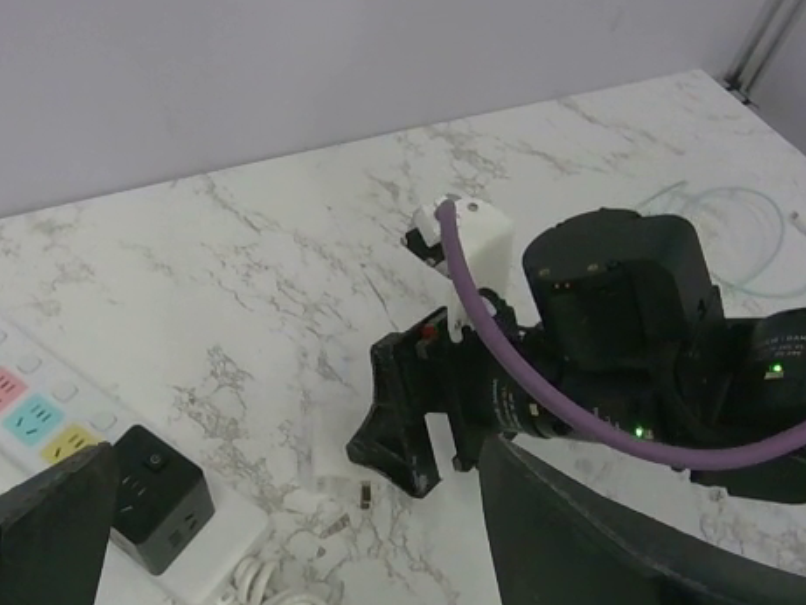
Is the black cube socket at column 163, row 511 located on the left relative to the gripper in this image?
Yep.
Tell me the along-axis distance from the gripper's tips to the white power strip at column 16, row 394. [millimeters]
235 mm.
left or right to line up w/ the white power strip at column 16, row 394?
Left.
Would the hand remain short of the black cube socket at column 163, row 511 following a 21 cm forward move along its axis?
Nope.
